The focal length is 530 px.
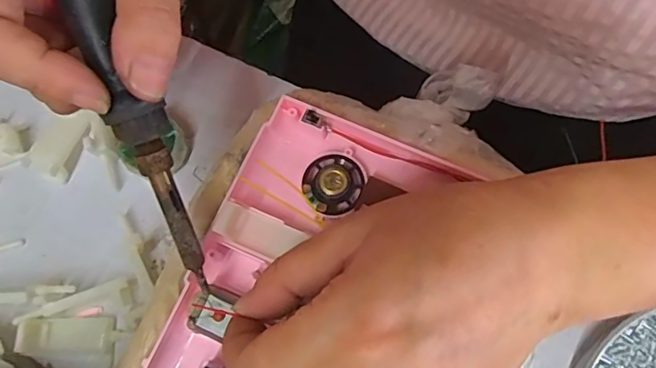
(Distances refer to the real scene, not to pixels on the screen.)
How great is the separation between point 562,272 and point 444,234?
0.143 feet

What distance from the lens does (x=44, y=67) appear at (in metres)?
0.164

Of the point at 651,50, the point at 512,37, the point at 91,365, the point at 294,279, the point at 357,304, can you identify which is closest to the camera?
the point at 357,304

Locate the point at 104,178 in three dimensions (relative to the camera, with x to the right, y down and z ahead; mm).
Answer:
(-119, -3, 281)

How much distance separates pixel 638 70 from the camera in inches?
9.08

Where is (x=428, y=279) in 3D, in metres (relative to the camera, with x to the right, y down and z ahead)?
(0.030, 0.028, 0.154)

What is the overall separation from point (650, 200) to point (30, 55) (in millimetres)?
203

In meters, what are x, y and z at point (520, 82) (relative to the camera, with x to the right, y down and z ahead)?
(0.109, -0.058, 0.297)

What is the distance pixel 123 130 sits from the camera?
0.183m

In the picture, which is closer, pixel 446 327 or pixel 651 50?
pixel 446 327

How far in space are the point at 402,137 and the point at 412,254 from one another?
98 mm

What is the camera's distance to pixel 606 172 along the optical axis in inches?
7.06

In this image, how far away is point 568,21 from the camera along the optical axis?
226 mm

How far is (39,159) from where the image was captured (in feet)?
0.888

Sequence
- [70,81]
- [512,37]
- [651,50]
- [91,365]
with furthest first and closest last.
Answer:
[512,37]
[91,365]
[651,50]
[70,81]

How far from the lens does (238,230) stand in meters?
0.234

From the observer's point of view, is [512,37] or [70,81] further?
[512,37]

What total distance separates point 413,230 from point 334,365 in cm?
4.8

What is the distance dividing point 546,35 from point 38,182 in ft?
0.893

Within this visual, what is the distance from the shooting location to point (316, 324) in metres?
0.152

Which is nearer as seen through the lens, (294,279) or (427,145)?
(294,279)

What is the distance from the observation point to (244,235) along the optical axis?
235 millimetres

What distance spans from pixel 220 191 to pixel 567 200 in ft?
0.463
